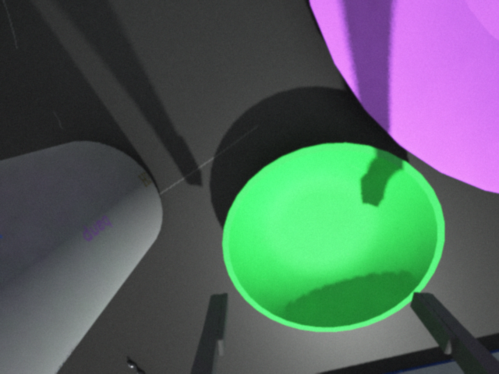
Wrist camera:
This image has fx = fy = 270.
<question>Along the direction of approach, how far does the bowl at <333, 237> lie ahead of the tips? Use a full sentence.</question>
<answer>Looking down the gripper's axis, the fingertips are behind the bowl at <333, 237> by 40 millimetres.</answer>
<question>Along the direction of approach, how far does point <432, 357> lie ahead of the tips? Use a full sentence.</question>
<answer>Looking down the gripper's axis, the fingertips are behind point <432, 357> by 39 millimetres.</answer>
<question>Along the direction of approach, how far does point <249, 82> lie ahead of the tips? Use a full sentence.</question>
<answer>Looking down the gripper's axis, the fingertips are behind point <249, 82> by 47 millimetres.</answer>
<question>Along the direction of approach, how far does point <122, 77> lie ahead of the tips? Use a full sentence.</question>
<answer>Looking down the gripper's axis, the fingertips are behind point <122, 77> by 51 millimetres.</answer>
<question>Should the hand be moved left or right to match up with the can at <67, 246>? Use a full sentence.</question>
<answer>Aligning the TCP with the can at <67, 246> requires a shift to the left.</answer>
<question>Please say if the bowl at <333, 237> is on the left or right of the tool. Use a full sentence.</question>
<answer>Compared with the jaws, the bowl at <333, 237> is off to the right.</answer>
